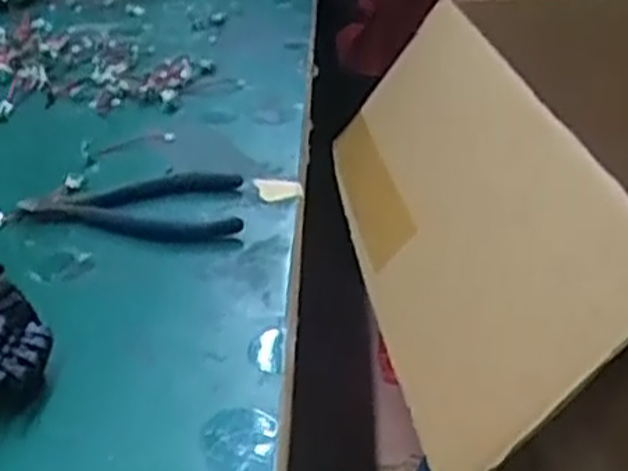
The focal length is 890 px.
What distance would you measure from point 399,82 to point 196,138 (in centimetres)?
27.1

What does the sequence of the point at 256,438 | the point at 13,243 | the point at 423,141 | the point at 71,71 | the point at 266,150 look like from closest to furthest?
1. the point at 256,438
2. the point at 13,243
3. the point at 266,150
4. the point at 71,71
5. the point at 423,141

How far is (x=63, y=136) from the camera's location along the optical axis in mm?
564

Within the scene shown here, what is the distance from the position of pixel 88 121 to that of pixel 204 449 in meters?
0.33

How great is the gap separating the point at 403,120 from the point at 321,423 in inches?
31.46

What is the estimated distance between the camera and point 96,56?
70.8cm

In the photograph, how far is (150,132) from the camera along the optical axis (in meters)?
0.57

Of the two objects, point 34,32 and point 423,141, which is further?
point 423,141

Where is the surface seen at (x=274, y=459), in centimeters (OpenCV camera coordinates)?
(-1.4, 7.8, 31.3)

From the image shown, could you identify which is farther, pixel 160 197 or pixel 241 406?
pixel 160 197

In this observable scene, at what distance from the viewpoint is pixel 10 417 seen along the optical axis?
33.4 cm

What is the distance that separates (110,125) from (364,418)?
3.222 feet

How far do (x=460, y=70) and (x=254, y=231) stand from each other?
0.32 metres

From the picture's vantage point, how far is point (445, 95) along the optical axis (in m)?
0.74

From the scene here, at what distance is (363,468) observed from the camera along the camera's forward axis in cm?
152.2

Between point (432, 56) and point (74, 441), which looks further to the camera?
point (432, 56)

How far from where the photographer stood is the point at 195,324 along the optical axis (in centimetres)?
38.9

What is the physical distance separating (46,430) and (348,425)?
1187 millimetres

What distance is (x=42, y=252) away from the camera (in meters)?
0.44

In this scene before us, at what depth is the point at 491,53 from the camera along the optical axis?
2.189 ft

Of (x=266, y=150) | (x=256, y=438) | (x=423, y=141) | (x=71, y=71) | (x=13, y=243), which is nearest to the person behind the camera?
(x=256, y=438)

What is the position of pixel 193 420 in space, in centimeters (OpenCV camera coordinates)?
(-4.5, 6.9, 33.5)

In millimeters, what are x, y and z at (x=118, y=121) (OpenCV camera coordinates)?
(-131, -76, 595)
